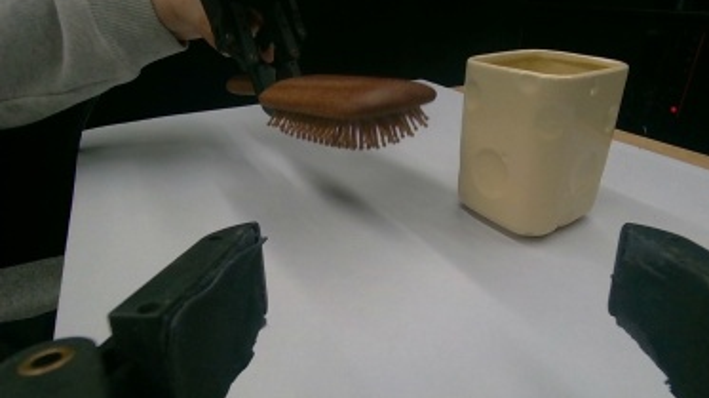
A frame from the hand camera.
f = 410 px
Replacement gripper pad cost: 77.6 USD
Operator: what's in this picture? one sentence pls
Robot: A wooden hairbrush is being held bristles-down above a white tabletop next to a cream-coloured cup, with dark gripper fingers in the foreground.
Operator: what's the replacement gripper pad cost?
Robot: The replacement gripper pad costs 77.6 USD.
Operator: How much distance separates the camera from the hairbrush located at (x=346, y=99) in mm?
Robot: 256 millimeters
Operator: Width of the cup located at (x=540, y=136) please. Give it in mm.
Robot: 97 millimeters
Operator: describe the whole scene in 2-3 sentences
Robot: A white tabletop holds a pale yellow squarish cup with round dimples on its sides. To its left, a wooden hairbrush is held over the table by a dark gripper, with a grey-sleeved arm behind it. Dark gripper jaws stick in from the bottom left and the right edge, and the background is mostly black.
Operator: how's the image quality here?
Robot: Dim and slightly soft, dark background
